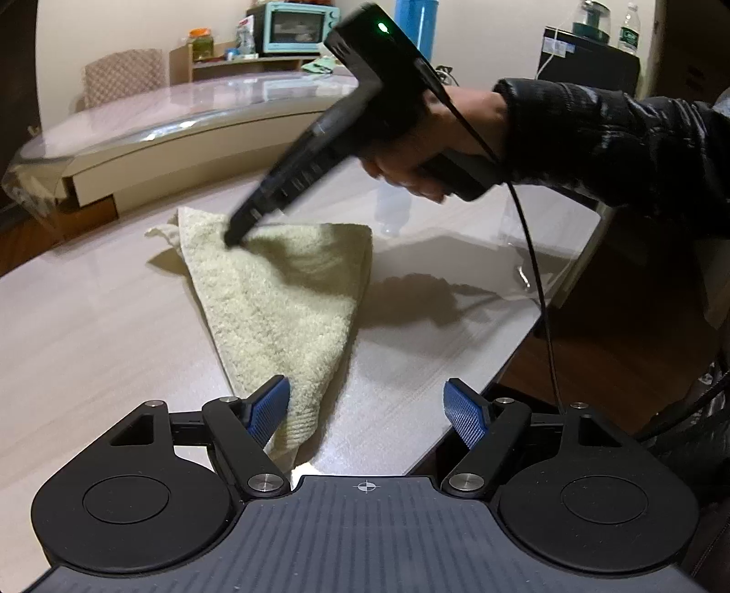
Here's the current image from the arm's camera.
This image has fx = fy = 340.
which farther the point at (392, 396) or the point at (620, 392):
The point at (620, 392)
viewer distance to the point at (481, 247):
31.3 cm
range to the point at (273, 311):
20.6 cm
